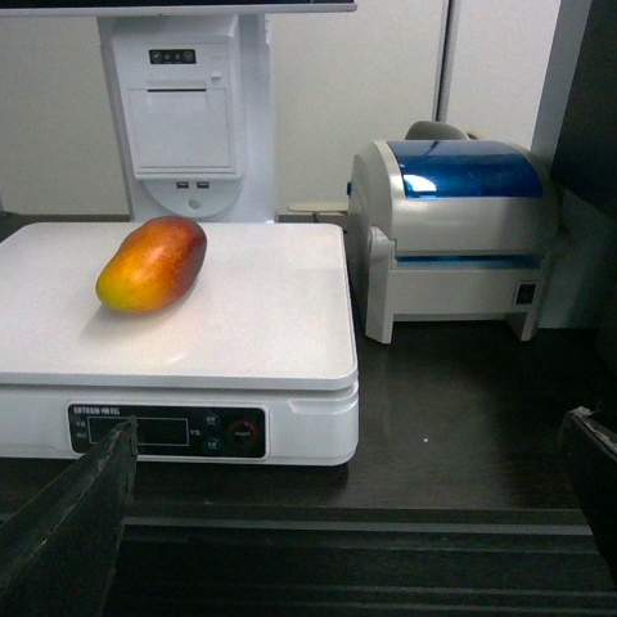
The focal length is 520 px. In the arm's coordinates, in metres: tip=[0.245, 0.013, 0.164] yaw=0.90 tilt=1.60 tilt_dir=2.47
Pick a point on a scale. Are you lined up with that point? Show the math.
Scale: at (261, 315)
Spot straight below the gripper: below the image
Offset right in the image ≈ -0.038 m
Offset up in the image ≈ 0.275 m
Image right, in the arm's axes = (cos(yaw), sin(yaw)) = (cos(0.90), sin(0.90)) = (0.622, 0.783)
Image up, in the arm's axes = (-sin(yaw), cos(yaw)) = (-0.783, 0.622)
Move = offset right * image right + offset up * image up = -0.038 * (0.622, 0.783) + 0.275 * (-0.783, 0.622) = (-0.239, 0.141) m
New position = tip + move = (0.245, 0.013) + (-0.239, 0.141) = (0.006, 0.154) m
Distance to move = sqrt((-0.239)^2 + 0.141^2) = 0.277 m
Lined up (within 0.02 m)? 0.277 >= 0.02, so no
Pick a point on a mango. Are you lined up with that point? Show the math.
Mango: at (153, 266)
Spot straight below the gripper: below the image
Offset right in the image ≈ -0.115 m
Offset up in the image ≈ 0.269 m
Image right, in the arm's axes = (cos(yaw), sin(yaw)) = (cos(0.90), sin(0.90)) = (0.622, 0.783)
Image up, in the arm's axes = (-sin(yaw), cos(yaw)) = (-0.783, 0.622)
Move = offset right * image right + offset up * image up = -0.115 * (0.622, 0.783) + 0.269 * (-0.783, 0.622) = (-0.282, 0.077) m
New position = tip + move = (0.245, 0.013) + (-0.282, 0.077) = (-0.037, 0.090) m
Distance to move = sqrt((-0.282)^2 + 0.077^2) = 0.292 m
Lined up (within 0.02 m)? 0.292 >= 0.02, so no
